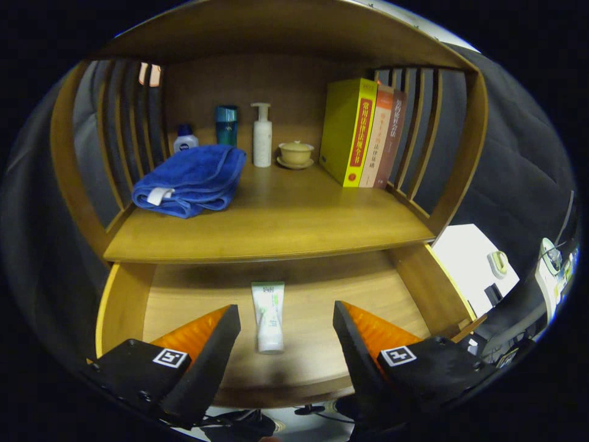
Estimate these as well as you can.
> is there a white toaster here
no
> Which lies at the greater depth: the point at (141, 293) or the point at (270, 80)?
the point at (270, 80)
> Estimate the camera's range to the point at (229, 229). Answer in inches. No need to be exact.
around 11 inches
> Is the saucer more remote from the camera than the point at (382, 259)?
yes
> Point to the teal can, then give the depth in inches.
(226, 125), 17 inches
